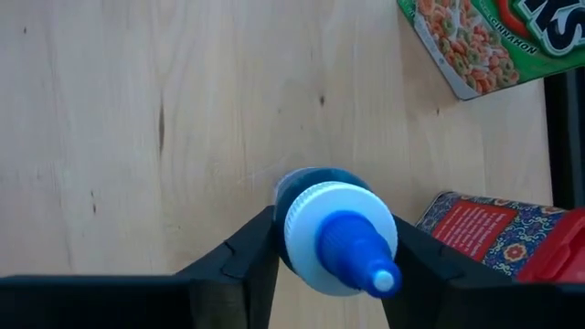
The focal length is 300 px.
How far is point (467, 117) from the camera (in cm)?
17.7
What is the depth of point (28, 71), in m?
0.15
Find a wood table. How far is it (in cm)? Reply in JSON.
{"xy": [137, 110], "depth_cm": 15.5}
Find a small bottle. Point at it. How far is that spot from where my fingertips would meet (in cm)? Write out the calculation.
Where the fingertips would meet: pixel (322, 219), depth ≈ 11.0 cm
Small bottle: pixel (315, 196), depth ≈ 7.0 cm
Forward = object depth - fingertip depth = 7.0 - 11.0 = -4.0 cm
Right of the fingertips ≈ -0.5 cm
Down from the fingertips ≈ -1.2 cm
Distance = √(forward² + right² + down²) = √((-4.0)² + (-0.5)² + (-1.2)²) = 4.2 cm
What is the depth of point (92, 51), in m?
0.15
